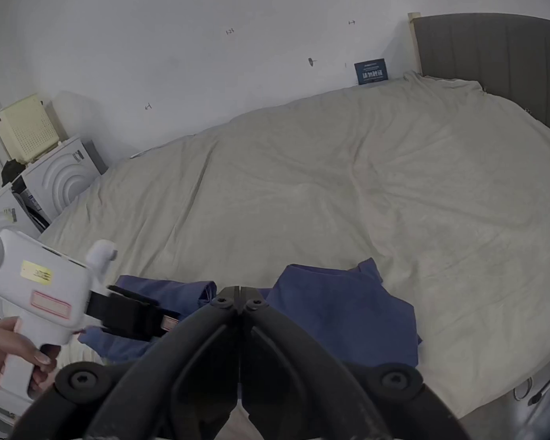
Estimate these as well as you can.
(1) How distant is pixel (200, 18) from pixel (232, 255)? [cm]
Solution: 118.2 centimetres
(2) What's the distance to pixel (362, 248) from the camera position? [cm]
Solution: 30.5 centimetres
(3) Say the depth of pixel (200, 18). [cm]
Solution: 77.8 centimetres
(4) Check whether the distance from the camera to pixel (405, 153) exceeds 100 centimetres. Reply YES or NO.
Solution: NO
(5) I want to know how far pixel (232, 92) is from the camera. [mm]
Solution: 1056 millimetres
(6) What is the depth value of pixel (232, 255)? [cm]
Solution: 36.7 centimetres
